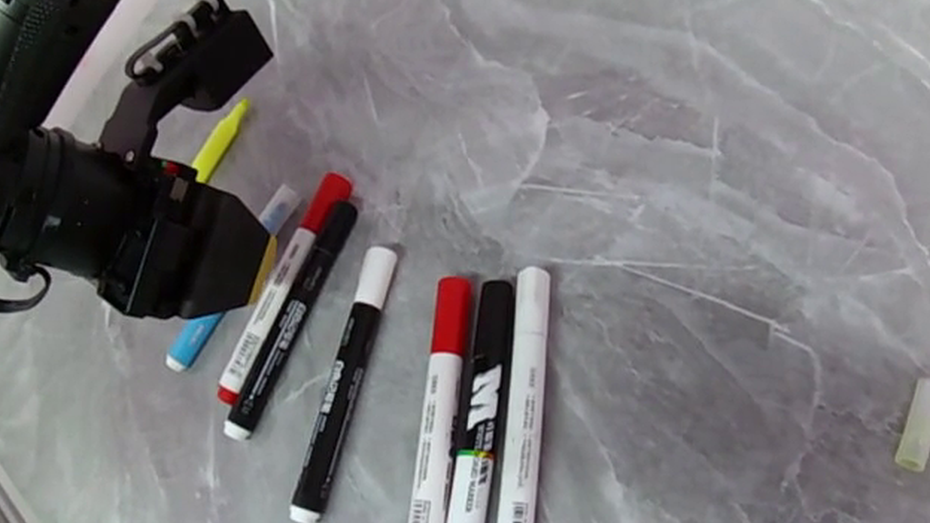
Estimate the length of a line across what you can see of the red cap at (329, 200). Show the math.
True size: about 3.7 cm
Opposite edges: (314, 231), (342, 175)
Size in the image = sqrt((342 - 314)^2 + (231 - 175)^2) = 63 px
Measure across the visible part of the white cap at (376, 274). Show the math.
True size: about 3.1 cm
Opposite edges: (368, 304), (384, 248)
Size in the image = sqrt((384 - 368)^2 + (304 - 248)^2) = 58 px
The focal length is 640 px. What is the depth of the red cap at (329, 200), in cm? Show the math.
Distance = focal length * true size / size in the image = 640 * 3.7 / 63 = 37.6 cm
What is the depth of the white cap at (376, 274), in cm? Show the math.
Distance = focal length * true size / size in the image = 640 * 3.1 / 58 = 34.2 cm
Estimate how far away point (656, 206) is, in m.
0.284
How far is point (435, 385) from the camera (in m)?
0.280
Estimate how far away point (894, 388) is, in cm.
20.0
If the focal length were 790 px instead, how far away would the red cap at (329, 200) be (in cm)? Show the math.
Distance = focal length * true size / size in the image = 790 * 3.7 / 63 = 46.4 cm
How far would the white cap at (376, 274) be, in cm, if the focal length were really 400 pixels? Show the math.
Distance = focal length * true size / size in the image = 400 * 3.1 / 58 = 21.4 cm
